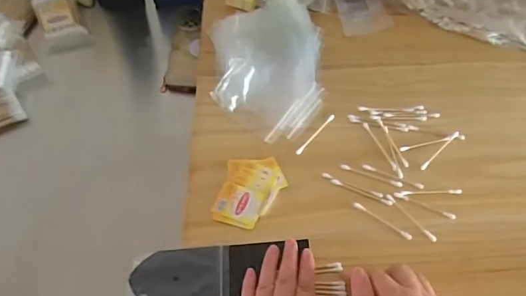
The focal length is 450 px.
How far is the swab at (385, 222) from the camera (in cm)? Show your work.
Edges: (353, 203), (412, 239)
True span ≈ 7.6 cm
Apparent span = √((412 − 353)² + (239 − 203)²) = 69 px
Depth = focal length × true span ÷ apparent span = 450 × 7.6 ÷ 69 = 49.6 cm
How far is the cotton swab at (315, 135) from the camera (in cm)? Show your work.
Edges: (334, 115), (296, 154)
True span ≈ 6.7 cm
Apparent span = √((334 − 296)² + (154 − 115)²) = 54 px
Depth = focal length × true span ÷ apparent span = 450 × 6.7 ÷ 54 = 55.8 cm
